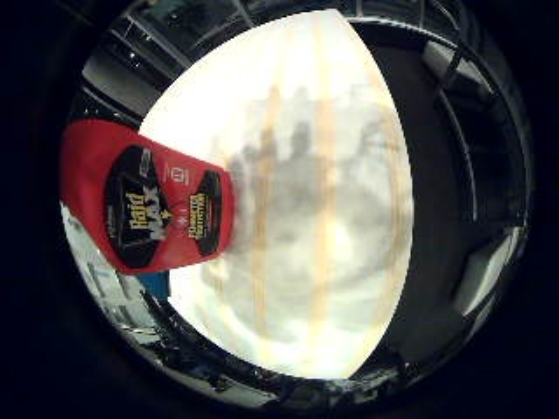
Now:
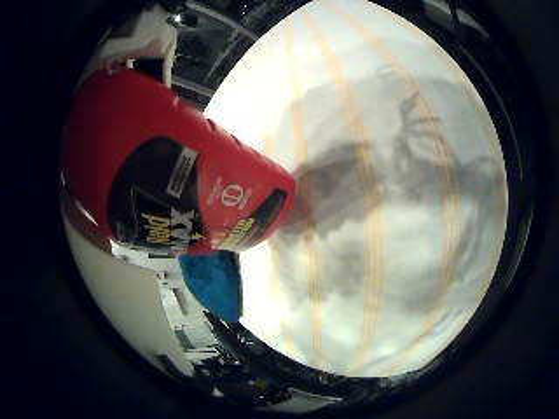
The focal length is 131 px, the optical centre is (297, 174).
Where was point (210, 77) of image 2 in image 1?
[195, 48]
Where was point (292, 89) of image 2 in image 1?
[238, 93]
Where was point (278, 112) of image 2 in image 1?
[220, 110]
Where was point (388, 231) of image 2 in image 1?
[267, 230]
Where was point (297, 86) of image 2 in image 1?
[243, 91]
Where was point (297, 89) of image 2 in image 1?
[242, 94]
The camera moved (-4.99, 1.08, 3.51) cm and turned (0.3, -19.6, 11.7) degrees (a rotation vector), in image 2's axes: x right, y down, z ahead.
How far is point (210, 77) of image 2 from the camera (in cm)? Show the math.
Same point in image 1: (195, 48)
Lens distortion: too large to triangulate
Estimated depth ≈ 213.5 cm
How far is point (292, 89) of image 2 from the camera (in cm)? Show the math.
Same point in image 1: (238, 93)
Lens distortion: too large to triangulate
Estimated depth ≈ 18.6 cm
